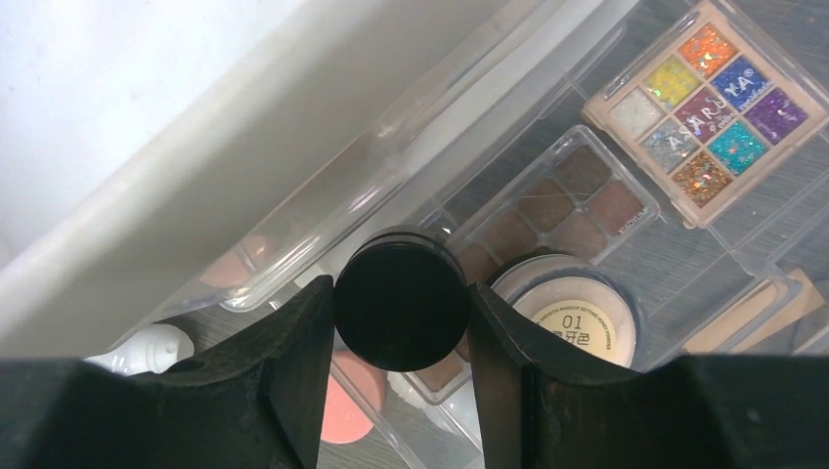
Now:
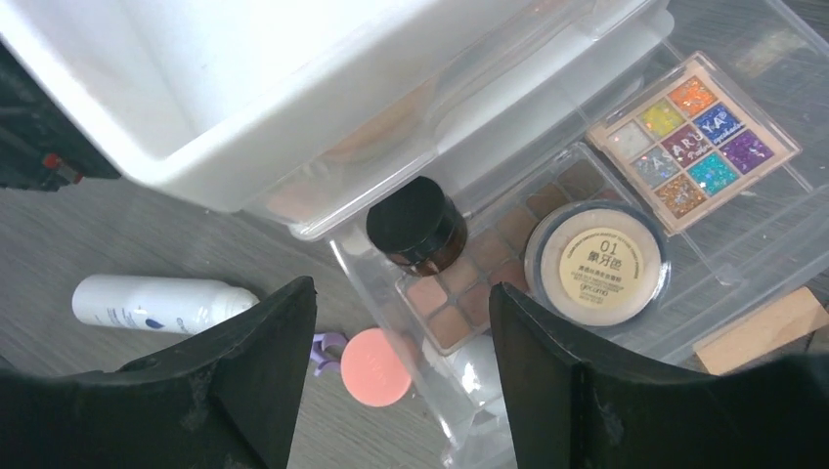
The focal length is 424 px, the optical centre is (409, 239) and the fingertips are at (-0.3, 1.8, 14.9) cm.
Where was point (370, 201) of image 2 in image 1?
[328, 243]
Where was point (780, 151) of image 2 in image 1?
[816, 113]
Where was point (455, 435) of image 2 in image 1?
out of view
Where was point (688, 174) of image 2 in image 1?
[709, 150]
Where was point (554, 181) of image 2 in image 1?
[551, 175]
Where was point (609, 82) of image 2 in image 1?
[600, 40]
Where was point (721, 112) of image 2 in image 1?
[747, 69]
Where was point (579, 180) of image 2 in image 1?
[580, 173]
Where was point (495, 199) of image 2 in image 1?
[480, 207]
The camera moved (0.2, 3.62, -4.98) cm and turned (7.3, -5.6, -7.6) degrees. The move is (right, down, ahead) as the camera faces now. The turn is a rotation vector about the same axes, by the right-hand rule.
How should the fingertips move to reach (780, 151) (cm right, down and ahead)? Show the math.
In image 1: (816, 113)
Lens distortion: small
Without the rotation = (816, 113) rotated by (-7.3, 5.6, 7.6) degrees = (904, 221)
Disparity in x = 904 - 780 = 124 px
Pixels from centre = 904 - 409 = 495 px
Depth = (focal length * move right - pixels from centre * move ahead) / disparity = (424 * 0.2 - 495 * (-4.98)) / 124 = (84.8 - (-2465.1)) / 124 = 2549.9 / 124 = 20.6 cm
Right of the camera ≈ 18.3 cm
Down from the camera ≈ -4.3 cm
From the fingertips = (right, down, depth) - fingertips = (18.3, -4.3, 20.6) - (-0.3, 1.8, 14.9) = (18.6, -6.1, 5.7) cm
Is that point where the fingertips would close? no
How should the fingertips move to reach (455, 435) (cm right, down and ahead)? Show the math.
In image 1: out of view, so can't triangulate
Estimated depth ≈ 24.4 cm
Right of the camera = (x - centre x) * depth / focal length = (455 - 409) * 24.4 / 424 = 2.6 cm
Down from the camera = (y - centre y) * depth / focal length = (435 - 239) * 24.4 / 424 = 11.3 cm
From the fingertips = (right, down, depth) - fingertips = (2.6, 11.3, 24.4) - (-0.3, 1.8, 14.9) = (2.9, 9.5, 9.5) cm
Is that point where the fingertips would close? no
